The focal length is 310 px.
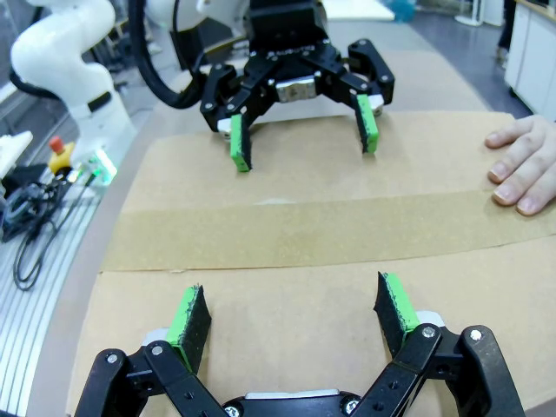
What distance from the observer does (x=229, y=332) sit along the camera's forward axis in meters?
0.139

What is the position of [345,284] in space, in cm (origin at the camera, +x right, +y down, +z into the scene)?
(3.3, 3.3, 14.9)

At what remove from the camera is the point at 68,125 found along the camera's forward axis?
8.845 feet

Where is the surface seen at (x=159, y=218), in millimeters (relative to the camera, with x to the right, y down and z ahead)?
(-77, 2, 195)

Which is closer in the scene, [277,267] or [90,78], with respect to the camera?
[277,267]

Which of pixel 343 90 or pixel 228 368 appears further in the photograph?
pixel 343 90

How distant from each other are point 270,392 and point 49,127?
3.816 m

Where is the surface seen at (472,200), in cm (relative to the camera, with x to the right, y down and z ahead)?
(12.1, -1.0, 17.1)

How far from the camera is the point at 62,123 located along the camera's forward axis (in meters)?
2.791

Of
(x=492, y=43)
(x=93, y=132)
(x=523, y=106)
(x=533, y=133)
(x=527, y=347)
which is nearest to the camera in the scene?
(x=527, y=347)

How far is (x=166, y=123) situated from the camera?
1.657ft

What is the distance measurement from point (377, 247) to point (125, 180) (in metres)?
0.382

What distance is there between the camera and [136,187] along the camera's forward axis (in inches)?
8.64

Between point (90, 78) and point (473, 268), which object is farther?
point (90, 78)

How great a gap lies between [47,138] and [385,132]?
12.114 feet

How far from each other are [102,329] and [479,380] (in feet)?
0.558

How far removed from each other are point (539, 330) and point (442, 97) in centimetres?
45.3

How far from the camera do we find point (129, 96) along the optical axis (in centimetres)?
281.5

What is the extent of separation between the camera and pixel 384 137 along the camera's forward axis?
0.220m

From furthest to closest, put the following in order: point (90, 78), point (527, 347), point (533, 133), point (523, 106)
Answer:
1. point (523, 106)
2. point (90, 78)
3. point (533, 133)
4. point (527, 347)

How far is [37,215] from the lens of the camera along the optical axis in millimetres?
602

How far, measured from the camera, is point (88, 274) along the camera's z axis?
314 mm

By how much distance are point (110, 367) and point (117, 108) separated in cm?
61.9
